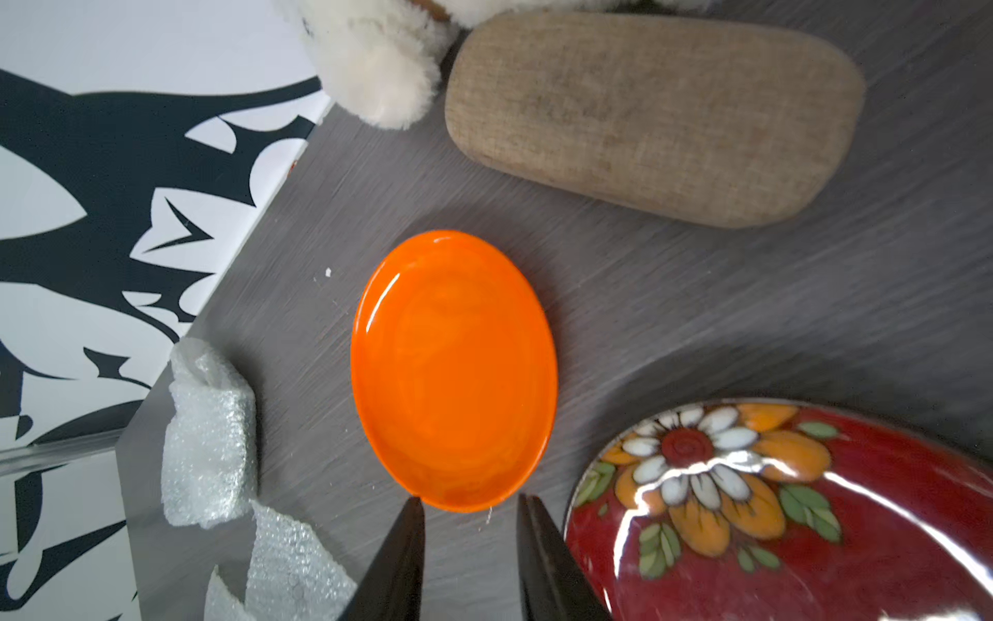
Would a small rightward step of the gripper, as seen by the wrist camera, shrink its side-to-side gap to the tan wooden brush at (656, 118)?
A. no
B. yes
B
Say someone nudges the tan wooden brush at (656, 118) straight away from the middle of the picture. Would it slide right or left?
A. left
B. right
B
